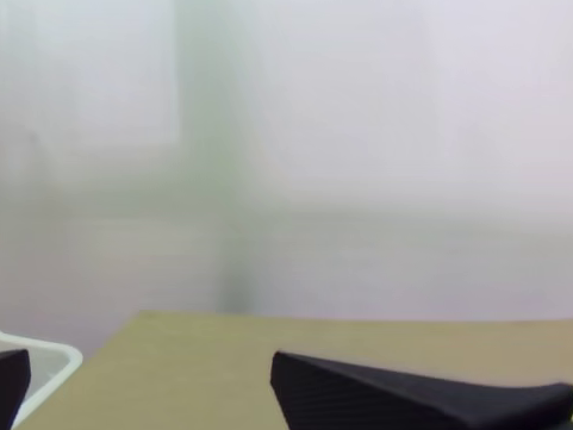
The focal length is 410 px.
depth of the surface at [452, 181] (centimetres): 63.9
the surface at [284, 427] z distance from camera (centimetres): 31.2
camera range to the surface at [151, 19] (centimetres): 57.6
the surface at [82, 265] camera depth (centimetres): 62.2
the surface at [435, 218] depth from viewpoint (centimetres): 64.1
sensor-to-surface at [145, 228] distance (centimetres): 62.5
estimated depth of the surface at [497, 230] (centimetres): 64.1
